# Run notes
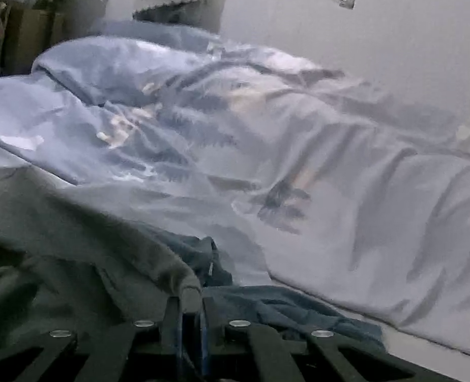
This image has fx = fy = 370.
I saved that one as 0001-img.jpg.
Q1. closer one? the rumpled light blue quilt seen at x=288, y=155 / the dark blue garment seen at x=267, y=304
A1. dark blue garment

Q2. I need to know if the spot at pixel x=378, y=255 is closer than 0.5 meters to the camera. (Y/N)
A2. N

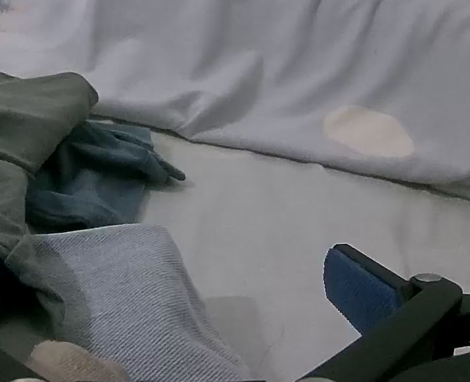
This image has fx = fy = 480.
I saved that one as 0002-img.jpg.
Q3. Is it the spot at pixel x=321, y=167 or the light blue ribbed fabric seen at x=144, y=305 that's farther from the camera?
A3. spot at pixel x=321, y=167

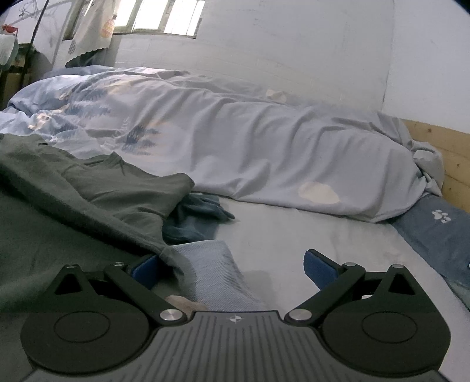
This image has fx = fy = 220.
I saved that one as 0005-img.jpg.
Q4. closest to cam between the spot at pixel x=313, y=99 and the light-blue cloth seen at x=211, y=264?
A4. light-blue cloth seen at x=211, y=264

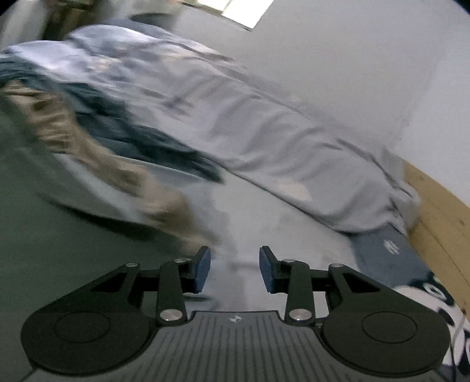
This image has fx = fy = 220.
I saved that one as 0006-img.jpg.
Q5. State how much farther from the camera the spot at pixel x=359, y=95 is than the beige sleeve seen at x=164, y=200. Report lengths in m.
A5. 0.806

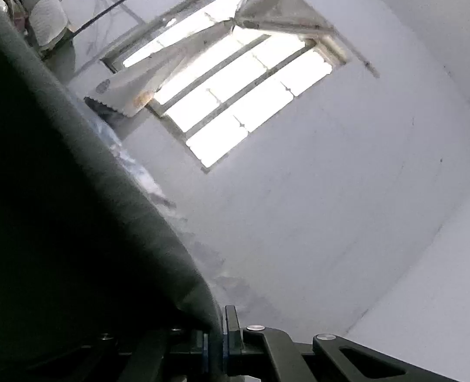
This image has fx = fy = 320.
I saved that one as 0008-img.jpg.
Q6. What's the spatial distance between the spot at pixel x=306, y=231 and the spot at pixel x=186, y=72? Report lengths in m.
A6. 1.088

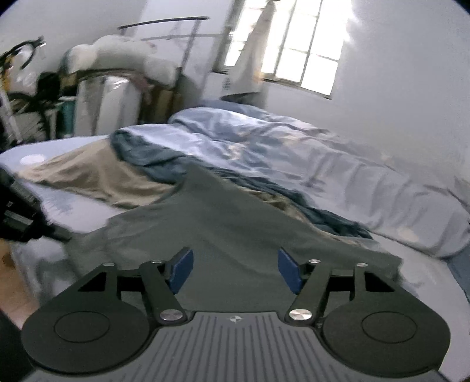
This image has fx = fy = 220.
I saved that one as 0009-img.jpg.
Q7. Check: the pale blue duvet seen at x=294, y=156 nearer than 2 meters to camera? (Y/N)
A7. Y

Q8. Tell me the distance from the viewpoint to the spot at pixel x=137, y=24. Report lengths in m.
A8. 1.381

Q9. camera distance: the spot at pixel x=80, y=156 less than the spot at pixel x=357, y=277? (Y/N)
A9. N

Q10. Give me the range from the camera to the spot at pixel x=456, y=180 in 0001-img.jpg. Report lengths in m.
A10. 0.696

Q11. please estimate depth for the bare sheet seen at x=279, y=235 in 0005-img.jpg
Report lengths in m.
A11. 0.304

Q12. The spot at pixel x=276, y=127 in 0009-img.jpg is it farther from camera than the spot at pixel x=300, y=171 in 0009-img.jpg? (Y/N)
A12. Y

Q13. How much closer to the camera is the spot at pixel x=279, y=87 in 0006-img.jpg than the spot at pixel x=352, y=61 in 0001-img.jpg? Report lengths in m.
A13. 0.182

